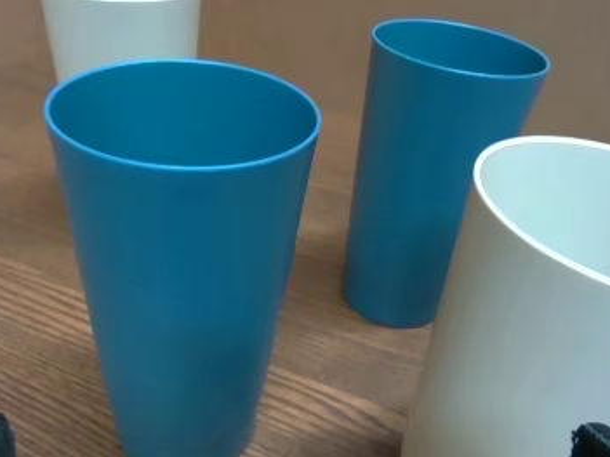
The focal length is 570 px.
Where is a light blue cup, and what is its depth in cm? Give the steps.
Position in the image: (185, 134)
Opposite edges: (171, 61), (252, 429)
Size in pixels = √((252 − 171)² + (429 − 61)²) = 377 px
Physical size ≈ 16.3 cm
Depth = focal length × physical size ÷ size in pixels = 570 × 16.3 ÷ 377 = 24.6 cm
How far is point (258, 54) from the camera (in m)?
0.63
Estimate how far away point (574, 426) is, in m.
0.16
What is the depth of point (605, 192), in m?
0.20
